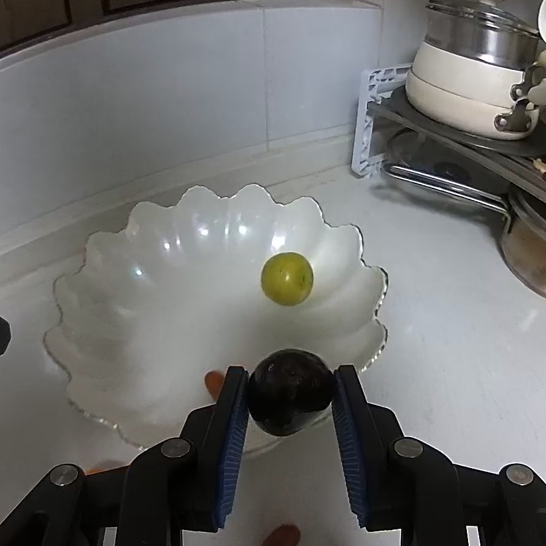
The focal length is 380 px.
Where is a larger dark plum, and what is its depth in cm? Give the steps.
Location: (289, 388)
Edge pixels: (262, 360), (313, 419)
Size in the image = √((313 − 262)² + (419 − 360)²) = 78 px
True size ≈ 2.4 cm
Depth = focal length × true size / size in the image = 380 × 2.4 / 78 = 11.7 cm
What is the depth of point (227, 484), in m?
0.074
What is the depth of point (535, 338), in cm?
33.3
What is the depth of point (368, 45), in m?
0.458
